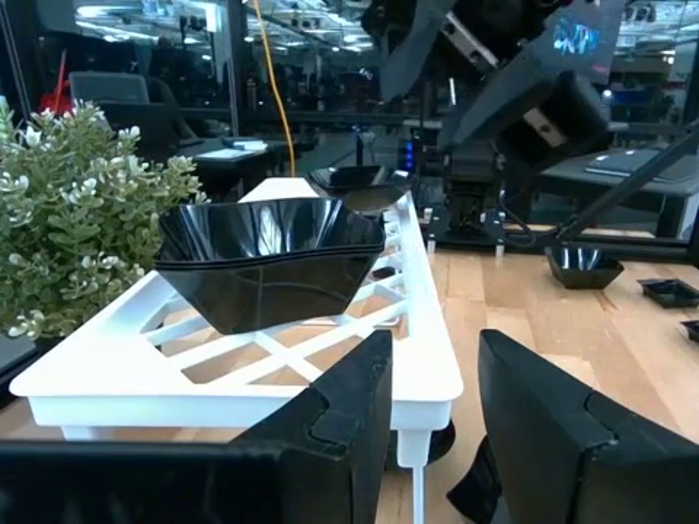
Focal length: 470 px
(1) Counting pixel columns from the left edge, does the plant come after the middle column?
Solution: no
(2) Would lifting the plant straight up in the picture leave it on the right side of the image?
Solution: no
